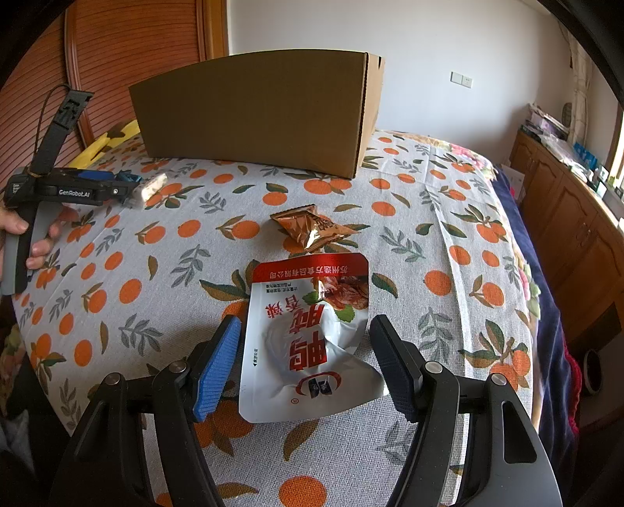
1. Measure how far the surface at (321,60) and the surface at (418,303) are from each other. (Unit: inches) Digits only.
7.4
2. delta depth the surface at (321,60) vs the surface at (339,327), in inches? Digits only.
1.0
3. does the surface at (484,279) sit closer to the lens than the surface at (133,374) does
No.
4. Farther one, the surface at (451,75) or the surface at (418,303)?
surface at (451,75)
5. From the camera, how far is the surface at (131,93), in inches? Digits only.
7.6
